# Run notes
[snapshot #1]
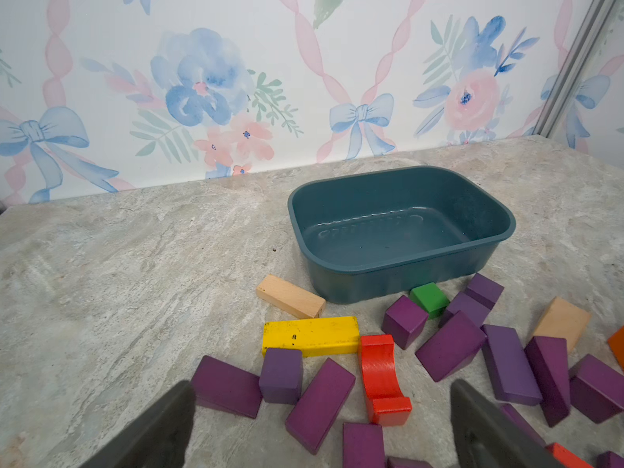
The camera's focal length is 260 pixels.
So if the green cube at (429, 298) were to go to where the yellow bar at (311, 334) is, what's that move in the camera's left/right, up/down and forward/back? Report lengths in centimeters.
left: 12.2 cm; down: 2.5 cm; back: 2.8 cm
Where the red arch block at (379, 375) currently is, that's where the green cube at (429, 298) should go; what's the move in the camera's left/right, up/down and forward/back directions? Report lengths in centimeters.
left: 6.3 cm; down: 4.9 cm; back: 5.3 cm
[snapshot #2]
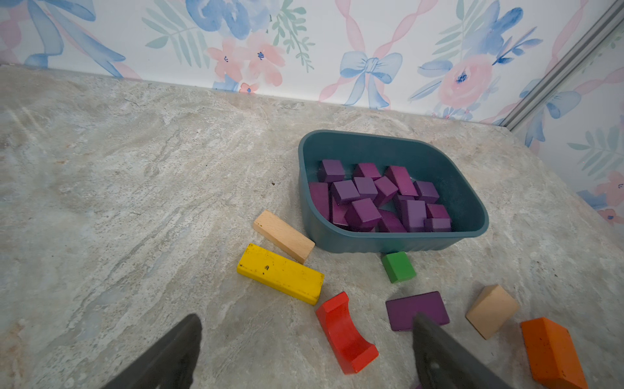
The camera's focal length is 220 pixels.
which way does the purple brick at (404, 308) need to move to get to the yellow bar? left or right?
left
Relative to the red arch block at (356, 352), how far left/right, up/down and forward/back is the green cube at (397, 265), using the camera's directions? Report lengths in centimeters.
right: 6.6 cm; up: 5.1 cm; forward: 7.3 cm
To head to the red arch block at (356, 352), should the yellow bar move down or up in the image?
down
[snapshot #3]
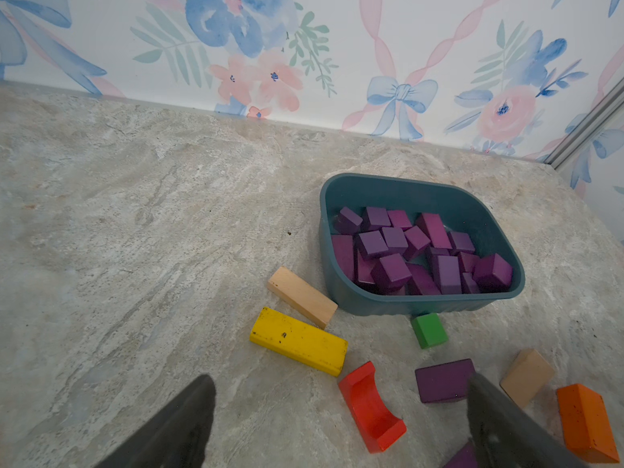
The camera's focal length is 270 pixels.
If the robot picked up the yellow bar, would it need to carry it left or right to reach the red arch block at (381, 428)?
right
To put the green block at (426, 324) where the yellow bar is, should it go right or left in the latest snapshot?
left
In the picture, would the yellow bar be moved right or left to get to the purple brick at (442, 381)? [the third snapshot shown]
right
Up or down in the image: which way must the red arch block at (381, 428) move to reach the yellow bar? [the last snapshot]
up
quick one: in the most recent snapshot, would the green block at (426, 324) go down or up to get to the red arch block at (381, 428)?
down
